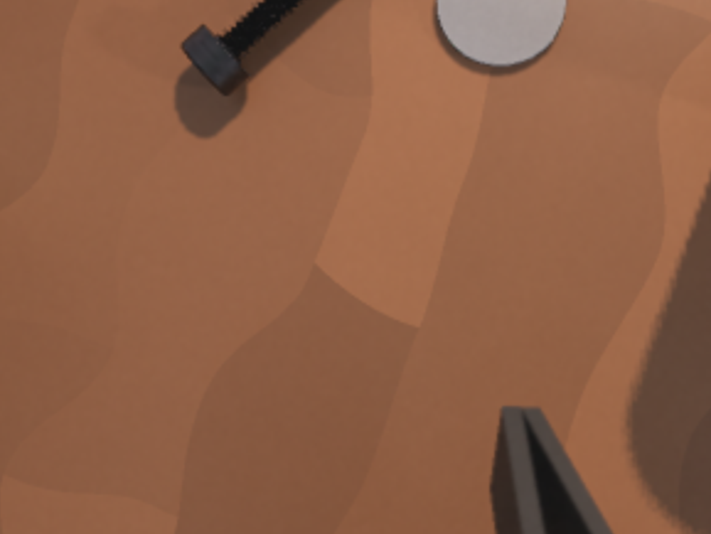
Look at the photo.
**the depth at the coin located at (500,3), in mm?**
That's 167mm.

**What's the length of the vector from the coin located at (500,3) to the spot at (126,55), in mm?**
Around 62mm.

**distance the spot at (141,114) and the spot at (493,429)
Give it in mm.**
Close to 76mm.

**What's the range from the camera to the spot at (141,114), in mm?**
Depth: 176mm.

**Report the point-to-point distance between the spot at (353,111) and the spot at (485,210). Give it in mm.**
Somewhere around 26mm.

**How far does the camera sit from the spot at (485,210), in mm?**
Looks like 169mm.

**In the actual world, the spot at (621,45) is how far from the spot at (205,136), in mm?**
roughly 68mm

